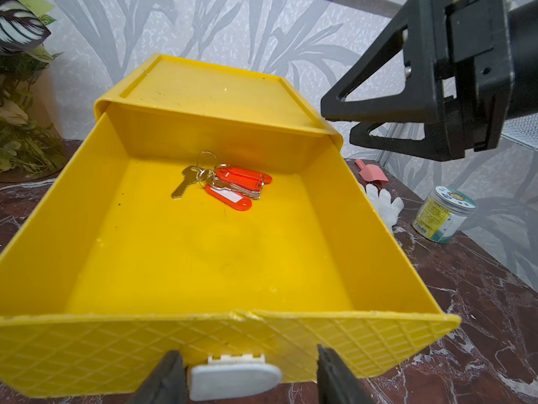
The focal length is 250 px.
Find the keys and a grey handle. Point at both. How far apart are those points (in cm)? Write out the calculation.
Keys: pixel (227, 182), depth ≈ 23.6 cm
Grey handle: pixel (234, 379), depth ≈ 10.1 cm
Offset in the image plane ≈ 9.5 cm
Depth offset = 23.6 - 10.1 = 13.5 cm
Straight-line distance = √(offset in the image plane² + depth offset²) = √(9.5² + 13.5²) = 16.5 cm
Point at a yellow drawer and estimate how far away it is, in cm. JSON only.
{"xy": [165, 346], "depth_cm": 9.3}
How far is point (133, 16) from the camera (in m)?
0.515
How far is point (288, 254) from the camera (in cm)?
19.7
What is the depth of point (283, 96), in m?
0.284
